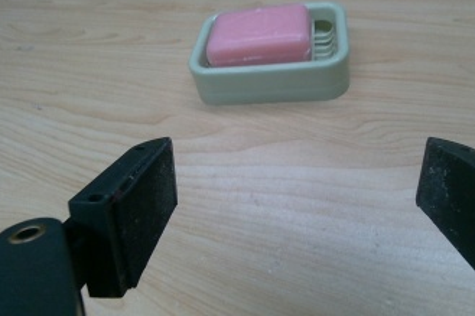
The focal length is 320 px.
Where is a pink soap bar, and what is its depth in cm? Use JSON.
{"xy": [257, 33], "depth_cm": 23.0}
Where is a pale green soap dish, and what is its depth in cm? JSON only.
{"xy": [269, 84], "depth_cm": 23.3}
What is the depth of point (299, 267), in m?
0.169
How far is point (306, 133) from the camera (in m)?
0.223
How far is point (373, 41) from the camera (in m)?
0.275
